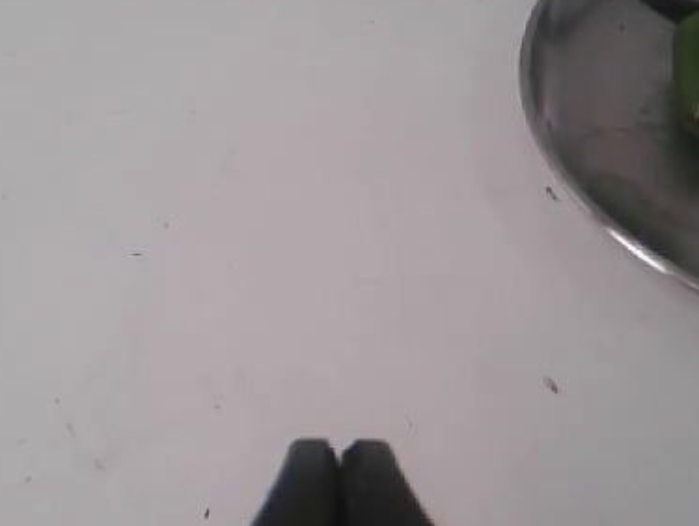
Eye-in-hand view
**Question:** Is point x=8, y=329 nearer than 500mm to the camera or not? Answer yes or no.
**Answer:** yes

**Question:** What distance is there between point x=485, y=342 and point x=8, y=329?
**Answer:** I'd say 148mm.

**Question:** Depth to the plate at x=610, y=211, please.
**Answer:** Roughly 283mm from the viewpoint.

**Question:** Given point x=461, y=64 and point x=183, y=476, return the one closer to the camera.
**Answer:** Point x=183, y=476 is the nearer one.

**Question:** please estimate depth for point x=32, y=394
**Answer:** Approximately 268mm.

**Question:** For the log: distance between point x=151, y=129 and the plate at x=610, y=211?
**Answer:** My estimate is 173mm.

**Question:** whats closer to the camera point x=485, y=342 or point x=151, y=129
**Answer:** Point x=485, y=342, it seems.

